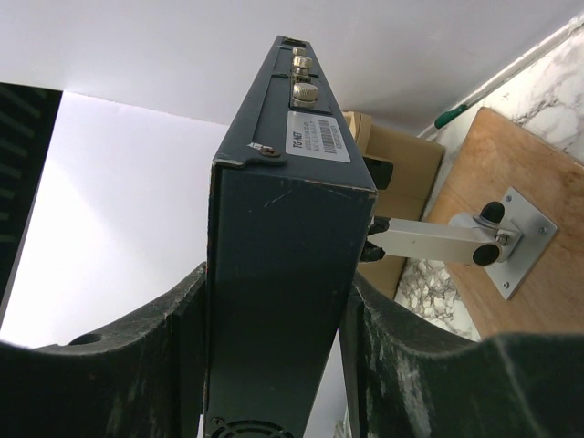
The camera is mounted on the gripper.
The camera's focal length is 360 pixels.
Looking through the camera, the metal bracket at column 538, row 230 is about 376 mm away.
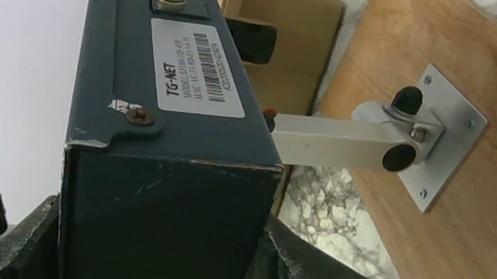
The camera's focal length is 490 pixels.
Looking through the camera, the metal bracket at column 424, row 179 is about 435 mm away.
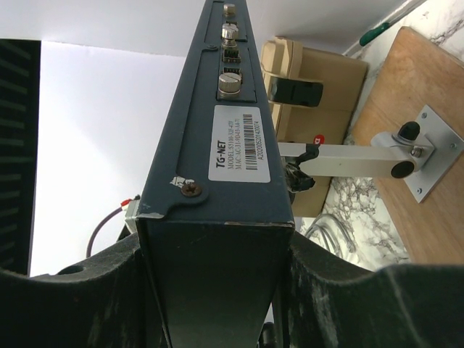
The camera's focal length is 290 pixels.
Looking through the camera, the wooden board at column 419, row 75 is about 420 mm away.
